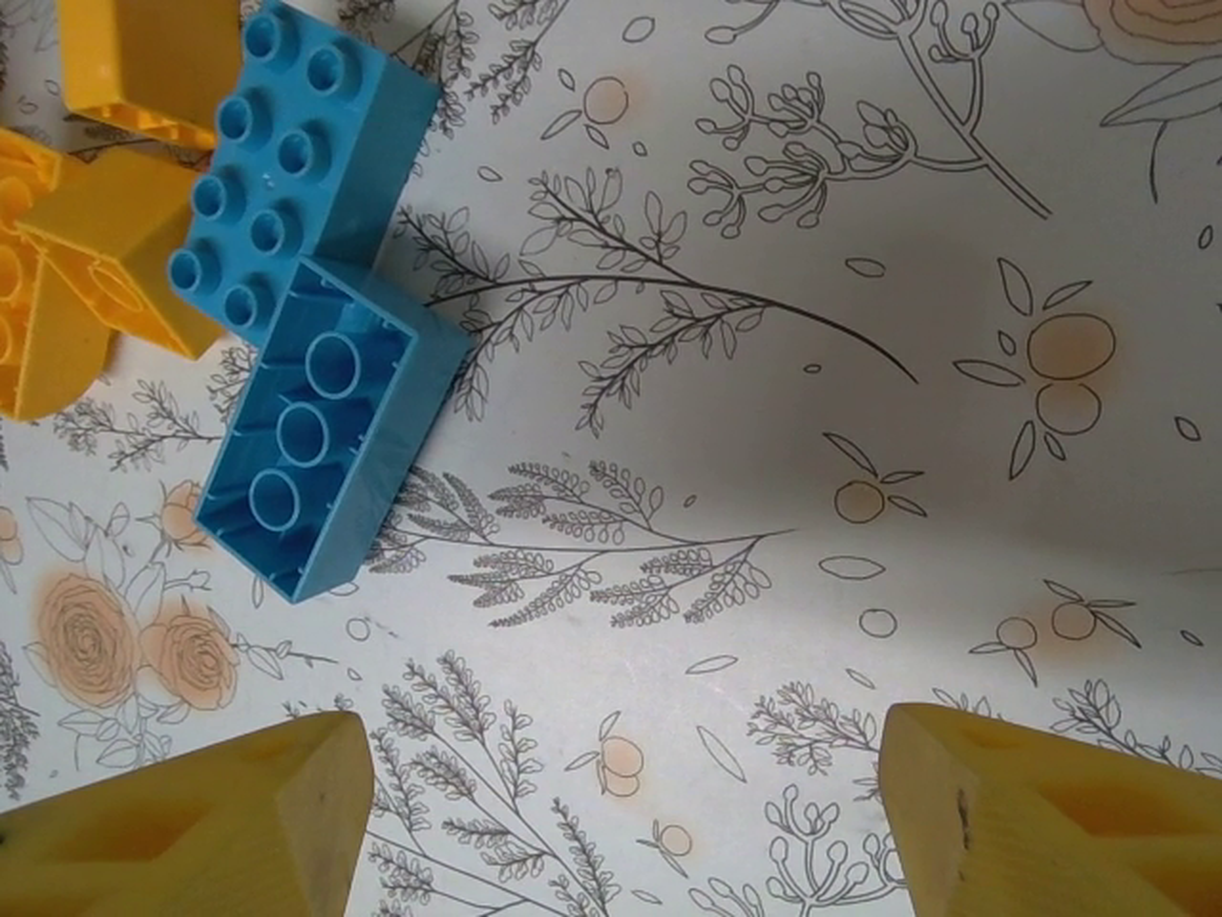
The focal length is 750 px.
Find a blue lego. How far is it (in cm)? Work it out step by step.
Location: (358, 363)
Edge pixels: (243, 395), (407, 473)
Size in pixels = √((407 − 243)² + (473 − 395)²) = 182 px
Real size ≈ 3.6 cm
Distance from the camera = focal length × real size ÷ size in pixels = 750 × 3.6 ÷ 182 = 14.8 cm
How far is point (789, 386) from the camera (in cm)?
13.8
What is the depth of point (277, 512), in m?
0.155
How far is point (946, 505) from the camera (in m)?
0.131
